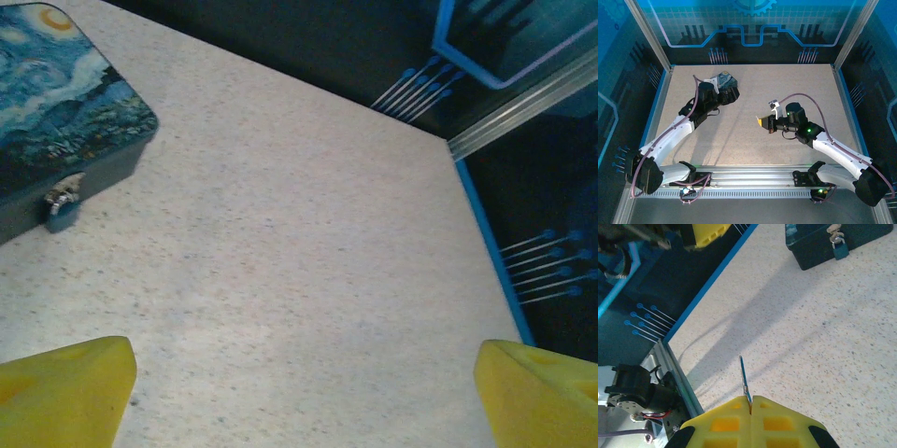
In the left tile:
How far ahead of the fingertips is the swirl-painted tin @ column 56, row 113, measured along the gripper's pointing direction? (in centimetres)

I'd say 18.5 centimetres.

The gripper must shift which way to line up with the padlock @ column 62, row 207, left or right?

Left, that's it.

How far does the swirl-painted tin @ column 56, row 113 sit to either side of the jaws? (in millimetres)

172 millimetres to the left, roughly.

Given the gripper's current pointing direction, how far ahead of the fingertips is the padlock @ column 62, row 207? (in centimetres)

I'd say 17.4 centimetres.

